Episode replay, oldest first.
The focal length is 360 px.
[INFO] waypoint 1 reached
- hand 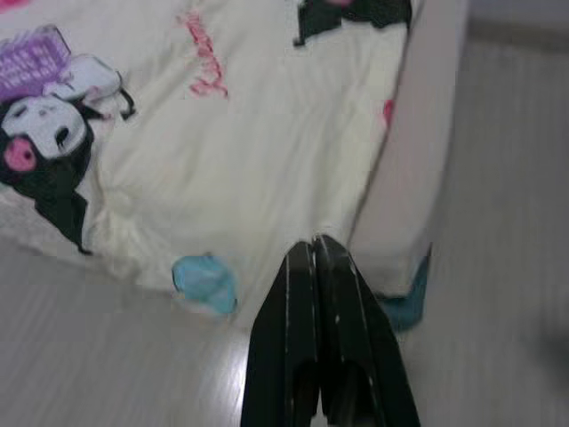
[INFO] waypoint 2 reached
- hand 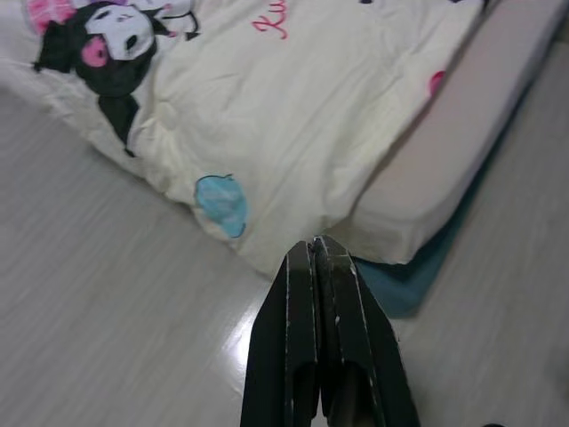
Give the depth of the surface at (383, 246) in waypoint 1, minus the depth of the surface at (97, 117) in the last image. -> -10 centimeters
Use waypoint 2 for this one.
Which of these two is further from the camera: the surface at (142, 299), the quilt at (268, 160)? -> The surface at (142, 299)
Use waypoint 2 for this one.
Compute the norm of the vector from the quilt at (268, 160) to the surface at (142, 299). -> 56 centimeters
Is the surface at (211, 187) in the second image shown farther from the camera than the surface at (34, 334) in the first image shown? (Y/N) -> N
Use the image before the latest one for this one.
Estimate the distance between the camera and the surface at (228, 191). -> 41 centimeters
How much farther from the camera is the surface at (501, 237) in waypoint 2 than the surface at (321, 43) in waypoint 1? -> 35 centimeters
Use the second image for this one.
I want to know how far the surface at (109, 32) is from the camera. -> 49 centimeters
